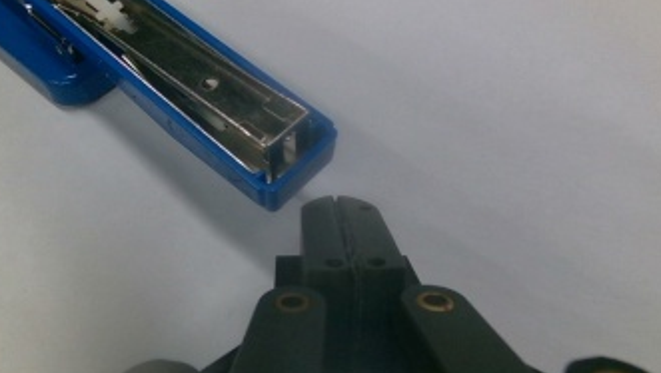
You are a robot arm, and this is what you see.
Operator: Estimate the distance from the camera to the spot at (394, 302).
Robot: 7.7 cm
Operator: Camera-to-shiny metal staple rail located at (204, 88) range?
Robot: 10.0 cm
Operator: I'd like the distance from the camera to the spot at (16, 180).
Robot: 12.5 cm
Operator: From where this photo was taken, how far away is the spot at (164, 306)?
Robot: 11.1 cm
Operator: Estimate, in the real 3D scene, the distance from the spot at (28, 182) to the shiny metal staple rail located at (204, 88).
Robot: 7.1 cm
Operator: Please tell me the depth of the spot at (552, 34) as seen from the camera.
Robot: 16.7 cm
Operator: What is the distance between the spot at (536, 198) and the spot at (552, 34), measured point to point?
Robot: 7.0 cm
